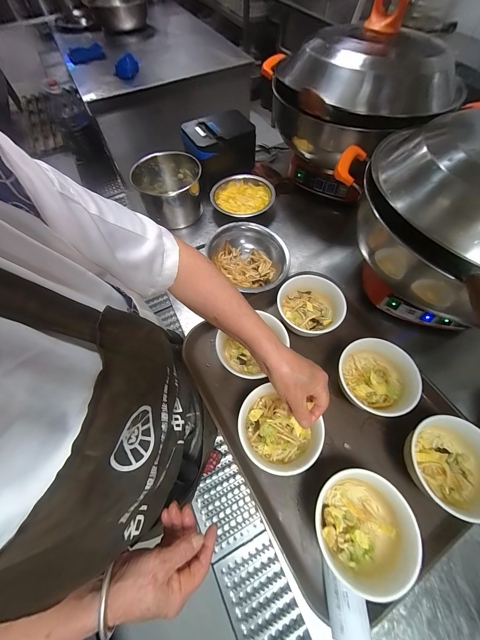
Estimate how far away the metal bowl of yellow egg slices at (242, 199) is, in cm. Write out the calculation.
Opposite edges: (209, 196), (275, 196)
Actual size ~ 18.6 cm
Apparent size = 275 - 209 = 66 px
Focal length ~ 250 px
Depth = focal length * actual size / apparent size = 250 * 18.6 / 66 = 70.5 cm
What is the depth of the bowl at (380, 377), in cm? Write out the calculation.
Opposite edges: (339, 378), (421, 379)
Actual size ~ 14.7 cm
Apparent size = sqrt((421 - 339)**2 + (379 - 378)**2) = 82 px
Depth = focal length * actual size / apparent size = 250 * 14.7 / 82 = 44.8 cm
